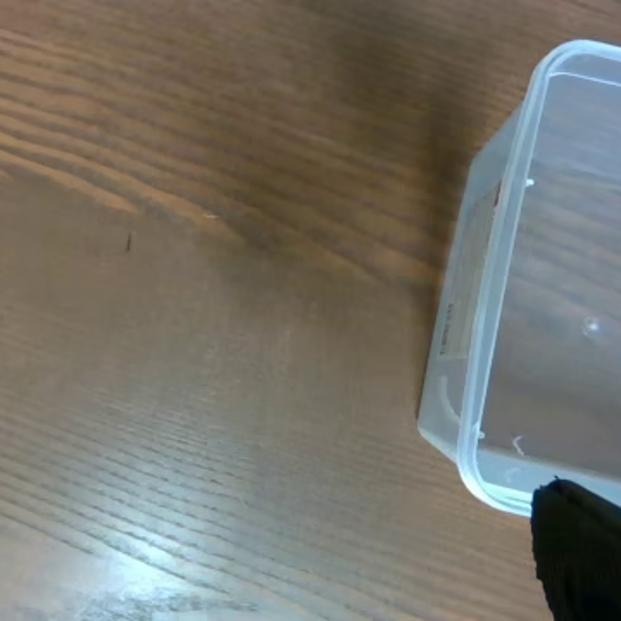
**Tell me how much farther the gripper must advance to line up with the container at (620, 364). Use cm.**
19.3cm

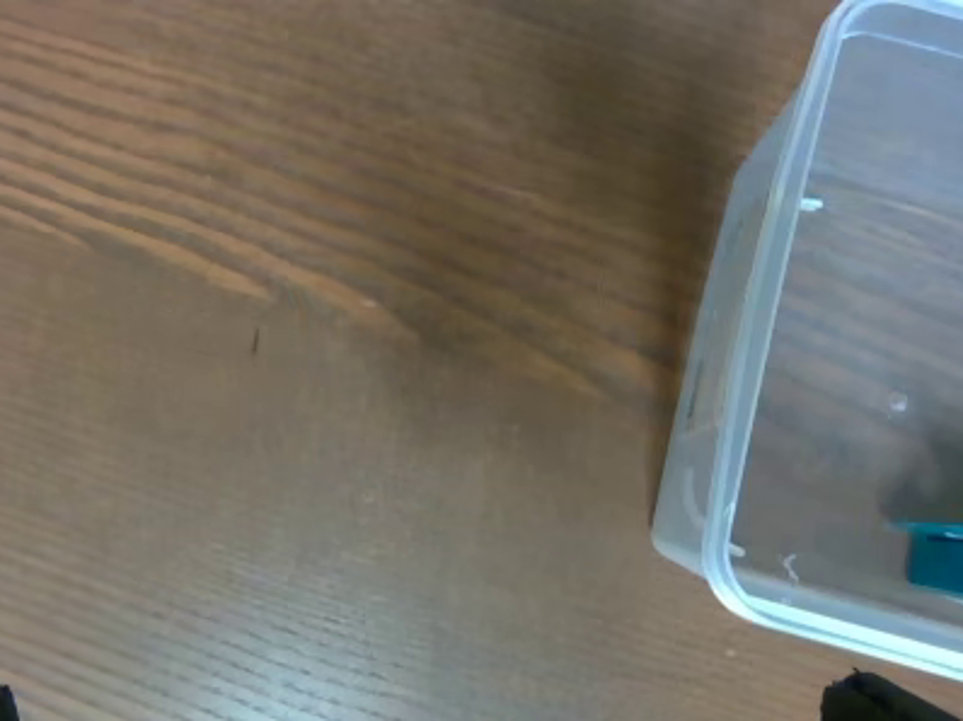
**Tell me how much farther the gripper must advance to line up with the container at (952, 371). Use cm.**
22.1cm

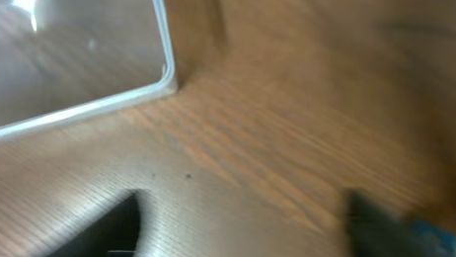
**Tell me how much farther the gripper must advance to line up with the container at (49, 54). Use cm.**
28.1cm

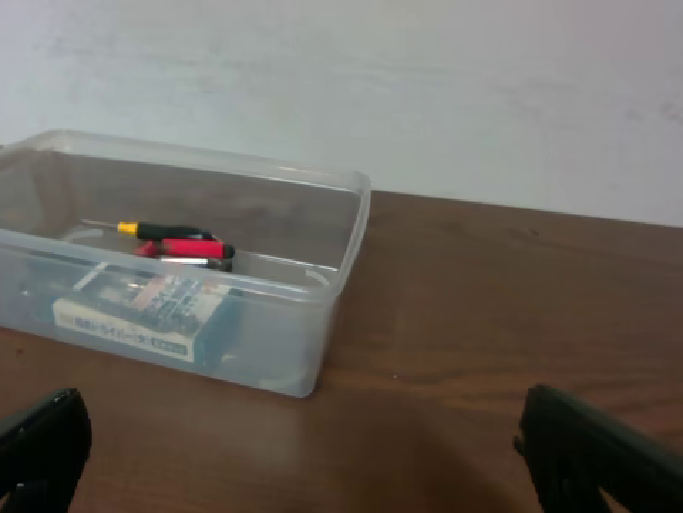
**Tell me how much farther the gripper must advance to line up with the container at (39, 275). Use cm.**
19.4cm

